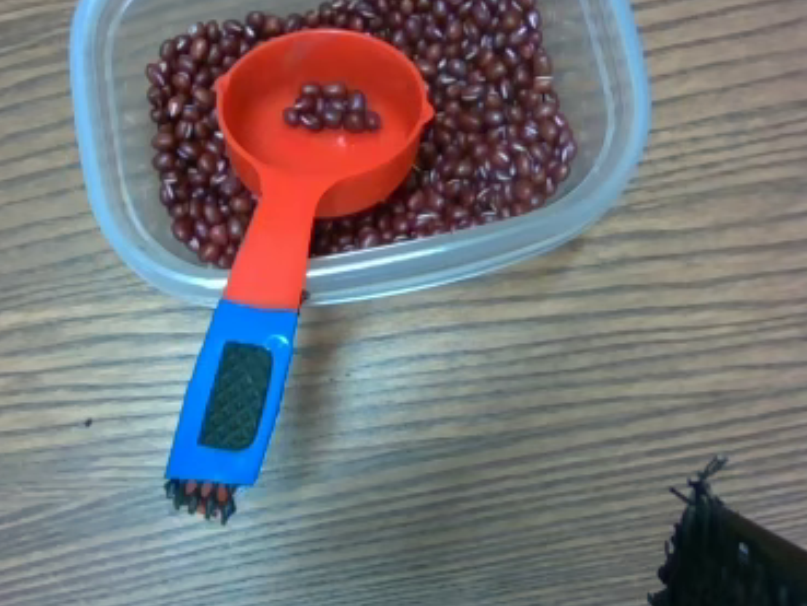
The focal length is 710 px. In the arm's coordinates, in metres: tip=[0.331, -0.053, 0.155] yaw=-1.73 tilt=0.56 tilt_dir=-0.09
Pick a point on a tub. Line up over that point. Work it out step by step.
Tub: at (626, 92)
Going straight down, the gripper lands at: (349, 431)
Gap right in the image ≈ 0.077 m
Gap up in the image ≈ 0.097 m
Image right, in the arm's axes = (cos(yaw), sin(yaw)) = (cos(-1.73), sin(-1.73)) = (-0.159, -0.987)
Image up, in the arm's axes = (-sin(yaw), cos(yaw)) = (0.987, -0.159)
Move = gap right * image right + gap up * image up = 0.077 * (-0.159, -0.987) + 0.097 * (0.987, -0.159) = (0.083, -0.091) m
Target = tip + move = (0.331, -0.053) + (0.083, -0.091) = (0.414, -0.144) m
Length of the move = sqrt(0.083^2 + (-0.091)^2) = 0.123 m
Lined up to begin with (within 0.02 m)? 0.123 >= 0.02, so no
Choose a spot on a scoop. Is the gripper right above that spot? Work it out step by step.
Scoop: at (272, 289)
Going straight down, the gripper lands at: (349, 431)
Gap right in the image ≈ -0.019 m
Gap up in the image ≈ 0.042 m
Image right, in the arm's axes = (cos(yaw), sin(yaw)) = (cos(-1.73), sin(-1.73)) = (-0.159, -0.987)
Image up, in the arm's axes = (-sin(yaw), cos(yaw)) = (0.987, -0.159)
Move = gap right * image right + gap up * image up = -0.019 * (-0.159, -0.987) + 0.042 * (0.987, -0.159) = (0.044, 0.012) m
Target = tip + move = (0.331, -0.053) + (0.044, 0.012) = (0.375, -0.041) m
Length of the move = sqrt(0.044^2 + 0.012^2) = 0.046 m
Lined up (within 0.02 m)? 0.046 >= 0.02, so no
